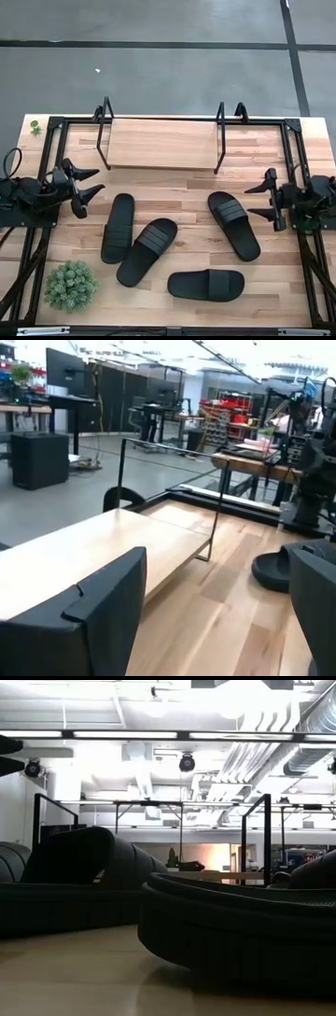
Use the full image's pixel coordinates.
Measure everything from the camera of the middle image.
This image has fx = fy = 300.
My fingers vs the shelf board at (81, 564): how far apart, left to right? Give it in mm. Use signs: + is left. 163
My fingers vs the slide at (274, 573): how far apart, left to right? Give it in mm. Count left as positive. -116
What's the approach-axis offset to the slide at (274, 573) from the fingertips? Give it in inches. 13
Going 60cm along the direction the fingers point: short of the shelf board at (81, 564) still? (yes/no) No.
